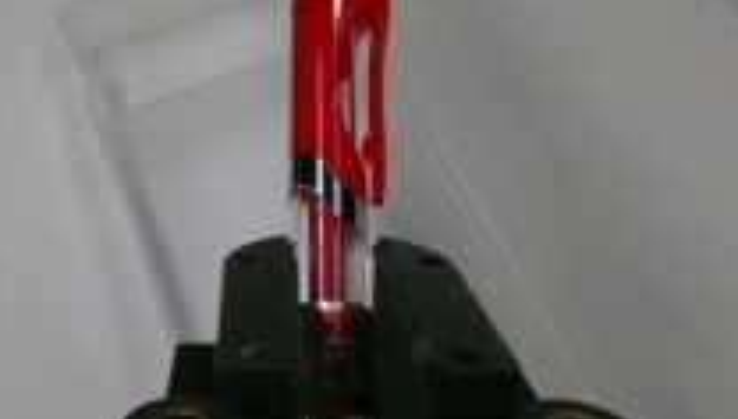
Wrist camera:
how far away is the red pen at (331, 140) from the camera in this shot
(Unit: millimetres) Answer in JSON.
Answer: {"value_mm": 96}
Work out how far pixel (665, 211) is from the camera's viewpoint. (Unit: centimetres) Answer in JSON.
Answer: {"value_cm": 20.8}
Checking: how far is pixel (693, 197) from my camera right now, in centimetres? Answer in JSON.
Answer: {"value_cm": 21.0}
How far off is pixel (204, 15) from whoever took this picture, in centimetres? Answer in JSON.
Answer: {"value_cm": 23.2}
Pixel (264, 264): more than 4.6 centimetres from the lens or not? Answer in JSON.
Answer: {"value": true}
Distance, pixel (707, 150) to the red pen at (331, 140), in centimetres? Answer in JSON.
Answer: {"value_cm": 15.2}
